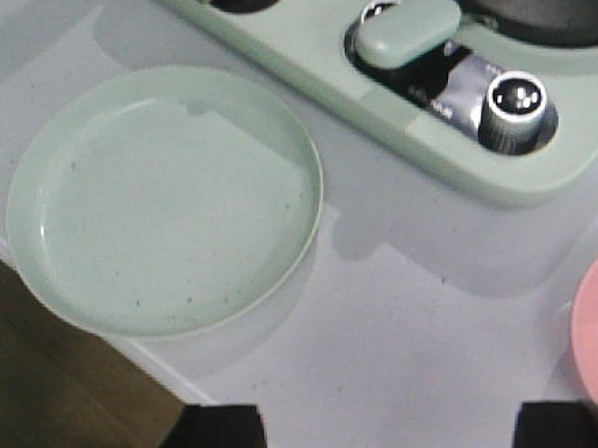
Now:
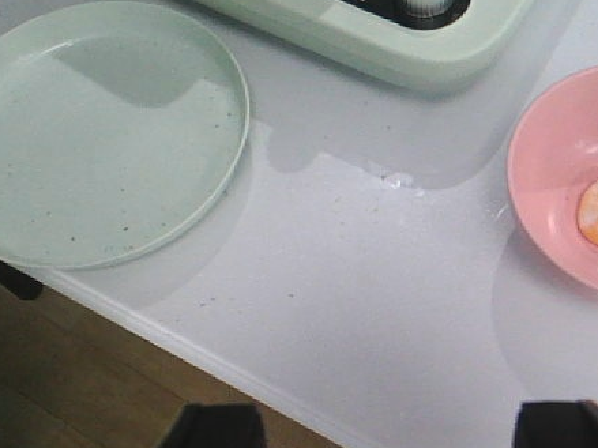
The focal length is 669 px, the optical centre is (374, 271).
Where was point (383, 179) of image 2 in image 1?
[443, 281]
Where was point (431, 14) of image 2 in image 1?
[514, 141]
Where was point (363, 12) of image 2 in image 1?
[447, 128]
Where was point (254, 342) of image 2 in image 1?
[299, 434]
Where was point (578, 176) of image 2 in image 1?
out of view
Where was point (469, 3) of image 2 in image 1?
[554, 134]
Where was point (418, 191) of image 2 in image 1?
[476, 298]
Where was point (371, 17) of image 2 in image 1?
[455, 134]
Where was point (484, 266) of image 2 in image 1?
[530, 387]
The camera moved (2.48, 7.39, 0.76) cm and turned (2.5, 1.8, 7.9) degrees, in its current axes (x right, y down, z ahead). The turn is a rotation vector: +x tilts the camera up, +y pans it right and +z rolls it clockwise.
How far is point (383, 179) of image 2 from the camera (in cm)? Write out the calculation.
Match in image 1: (443, 281)
Lens distortion: small
Corrected for the turn = (443, 281) rotated by (-2.5, -1.8, -7.9) degrees = (425, 302)
Disparity in y = 302 − 179 = 123 px
Pixels from centre = 302 − 271 = 31 px
Depth = (focal length × move down − pixels from centre × move ahead) ÷ disparity = (669 × 7.39 − 31 × 0.76) ÷ 123 = (4943.91 − 23.56) ÷ 123 = 4920.35 ÷ 123 = 40.0 cm
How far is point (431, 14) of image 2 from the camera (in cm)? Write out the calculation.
Match in image 1: (514, 141)
Lens distortion: small
Corrected for the turn = (514, 141) rotated by (-2.5, -1.8, -7.9) degrees = (474, 155)
Disparity in y = 155 − 14 = 141 px
Pixels from centre = 155 − 271 = -116 px
Depth = (focal length × move down − pixels from centre × move ahead) ÷ disparity = (669 × 7.39 − (-116) × 0.76) ÷ 141 = (4943.91 − (-88.16)) ÷ 141 = 5032.07 ÷ 141 = 35.7 cm
